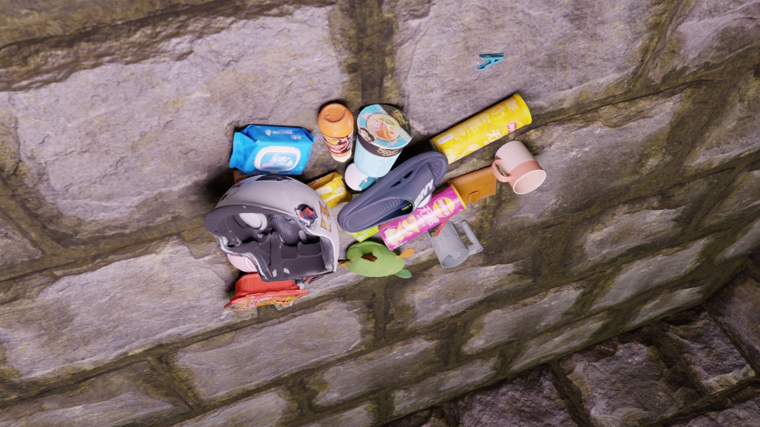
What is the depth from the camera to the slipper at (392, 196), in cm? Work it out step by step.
Edge pixels: (342, 229), (447, 158)
True size across the view ≈ 26.5 cm
Size in pixels = sqrt((447 - 342)^2 + (229 - 158)^2) = 127 px
Focal length ≈ 540 px
Distance from the camera = focal length * true size / size in pixels = 540 * 26.5 / 127 = 112.7 cm
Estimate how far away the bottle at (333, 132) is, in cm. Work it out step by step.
Edge pixels: (337, 102), (337, 161)
True size across the view ≈ 11.4 cm
Size in pixels = 161 - 102 = 59 px
Distance from the camera = focal length * true size / size in pixels = 540 * 11.4 / 59 = 104.3 cm
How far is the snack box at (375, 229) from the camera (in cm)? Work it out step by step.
Edge pixels: (349, 234), (410, 206)
True size across the view ≈ 16.5 cm
Size in pixels = sqrt((410 - 349)^2 + (234 - 206)^2) = 67 px
Distance from the camera = focal length * true size / size in pixels = 540 * 16.5 / 67 = 133.0 cm
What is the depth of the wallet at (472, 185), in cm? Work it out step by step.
Edge pixels: (448, 182), (491, 166)
True size across the view ≈ 11.7 cm
Size in pixels = sqrt((491 - 448)^2 + (182 - 166)^2) = 46 px
Distance from the camera = focal length * true size / size in pixels = 540 * 11.7 / 46 = 137.3 cm
